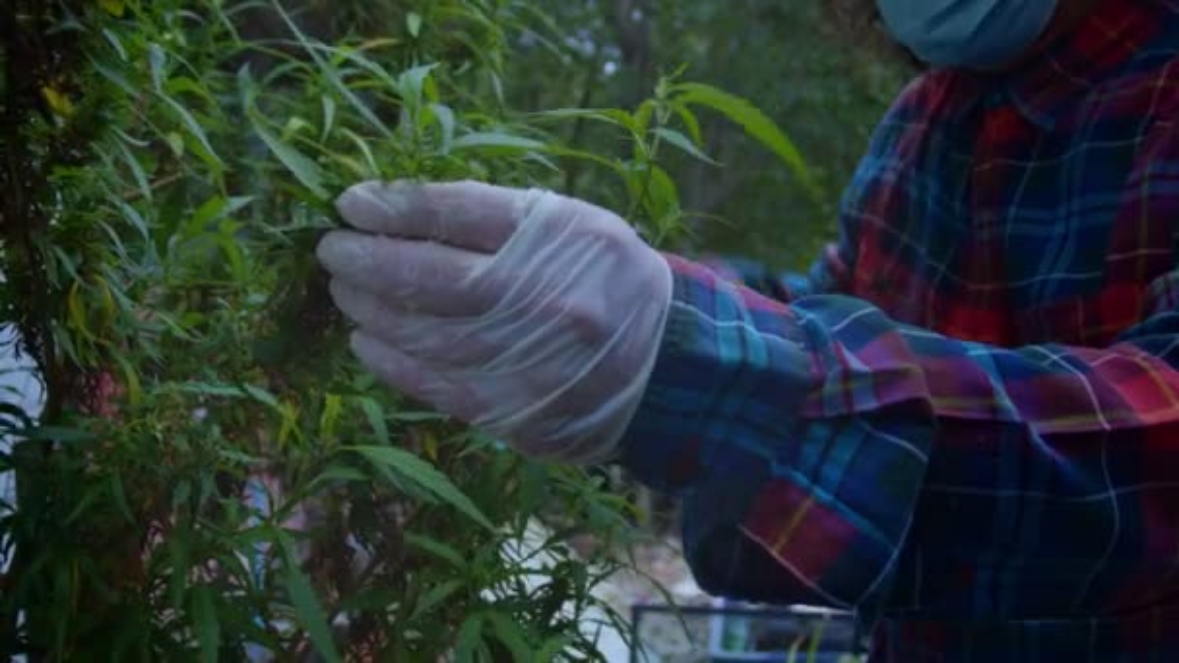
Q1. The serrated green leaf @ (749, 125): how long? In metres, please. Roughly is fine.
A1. It comes to about 0.09m.

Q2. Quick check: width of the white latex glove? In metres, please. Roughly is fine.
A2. Just about 0.12m.

